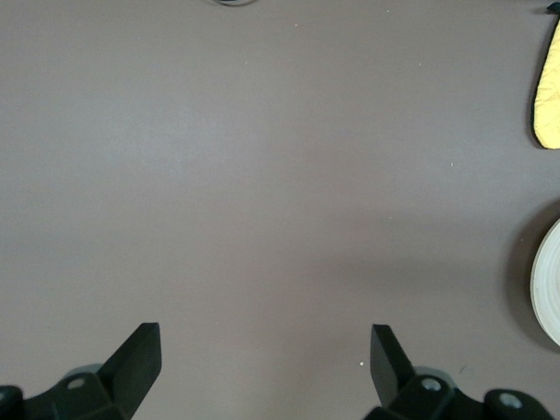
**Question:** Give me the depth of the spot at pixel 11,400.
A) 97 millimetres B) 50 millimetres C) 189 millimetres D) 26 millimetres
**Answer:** A

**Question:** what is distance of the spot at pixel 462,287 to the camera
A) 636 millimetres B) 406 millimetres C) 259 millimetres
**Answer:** A

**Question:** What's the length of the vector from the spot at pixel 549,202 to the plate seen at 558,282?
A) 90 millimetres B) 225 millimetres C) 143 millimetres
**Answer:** C

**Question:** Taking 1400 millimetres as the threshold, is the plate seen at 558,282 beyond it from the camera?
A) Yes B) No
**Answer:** B

